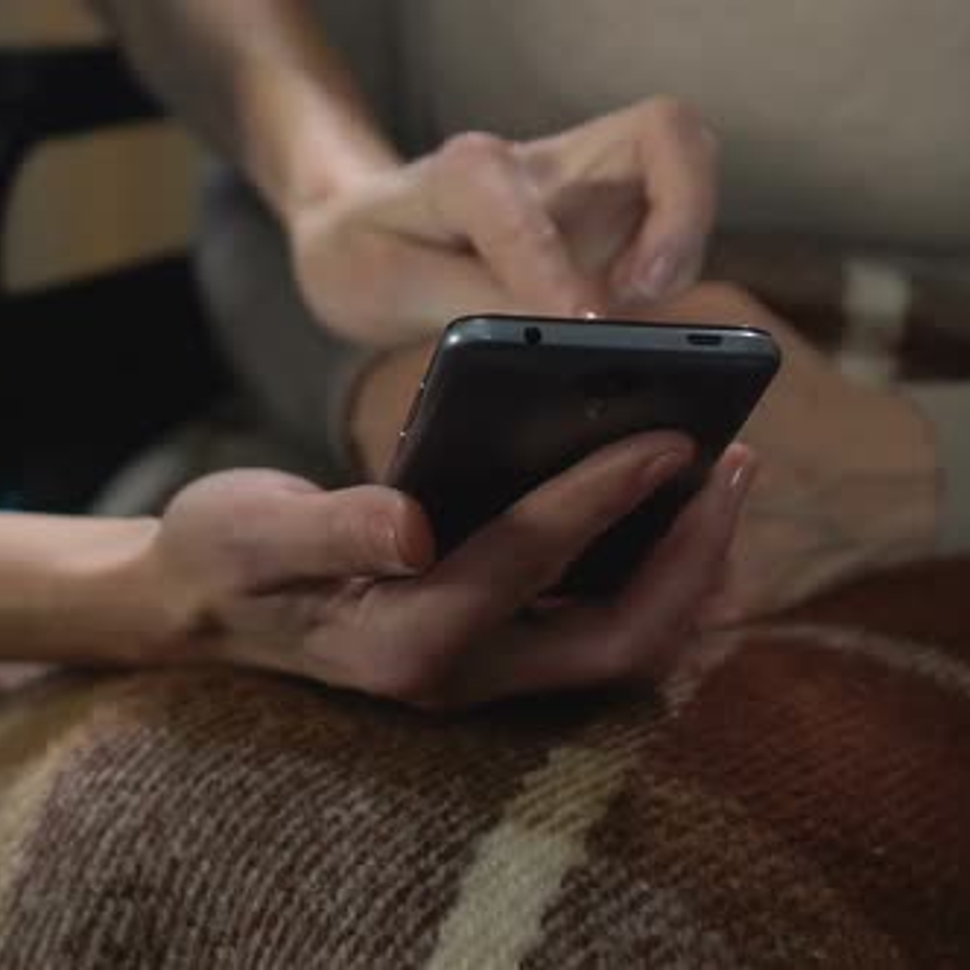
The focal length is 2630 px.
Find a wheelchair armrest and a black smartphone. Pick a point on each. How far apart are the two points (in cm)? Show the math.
Wheelchair armrest: at (56, 89), depth ≈ 85.5 cm
Black smartphone: at (568, 416), depth ≈ 56.7 cm
Gap in the image plane ≈ 19.9 cm
Depth gap = 85.5 − 56.7 = 28.8 cm
Straight-line distance = √(gap in the image plane² + depth gap²) = √(19.9² + 28.8²) = 35.0 cm
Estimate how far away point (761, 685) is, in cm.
65.8
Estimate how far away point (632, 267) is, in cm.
65.1
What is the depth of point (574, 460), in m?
0.59
